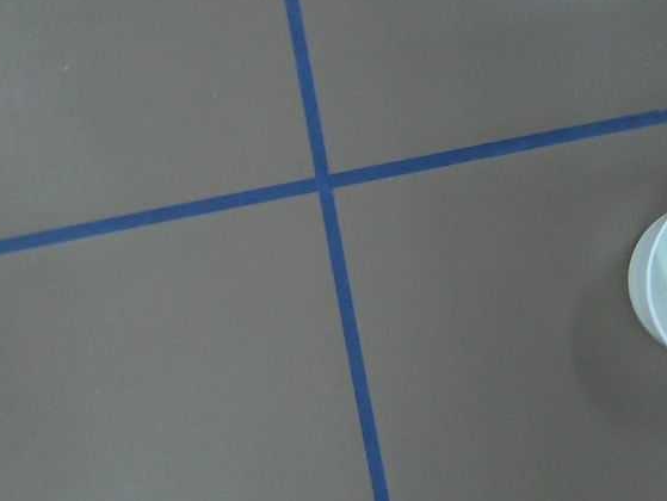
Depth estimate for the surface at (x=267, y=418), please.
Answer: 38.1 cm
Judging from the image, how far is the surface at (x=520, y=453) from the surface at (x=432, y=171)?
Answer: 20.3 cm
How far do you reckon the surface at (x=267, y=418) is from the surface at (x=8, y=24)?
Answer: 32.9 cm
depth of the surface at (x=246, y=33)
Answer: 38.1 cm
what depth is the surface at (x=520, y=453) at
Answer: 38.2 cm
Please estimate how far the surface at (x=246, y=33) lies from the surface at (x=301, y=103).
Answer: 6.2 cm
